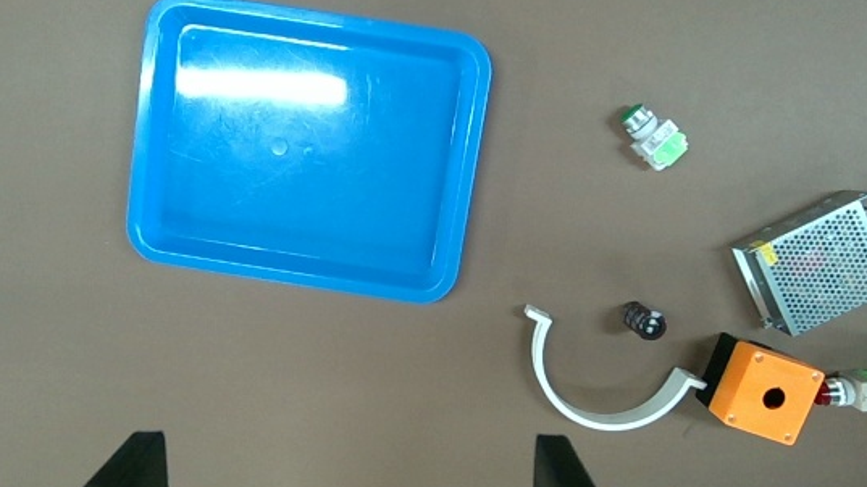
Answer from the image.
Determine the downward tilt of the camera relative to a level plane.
81°
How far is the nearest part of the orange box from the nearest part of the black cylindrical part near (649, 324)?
3 in
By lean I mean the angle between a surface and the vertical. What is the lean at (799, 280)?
88°
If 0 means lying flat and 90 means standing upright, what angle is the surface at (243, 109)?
0°
